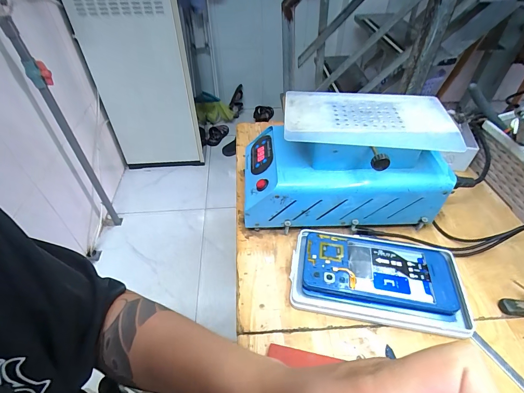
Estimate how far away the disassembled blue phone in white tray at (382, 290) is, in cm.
33.7
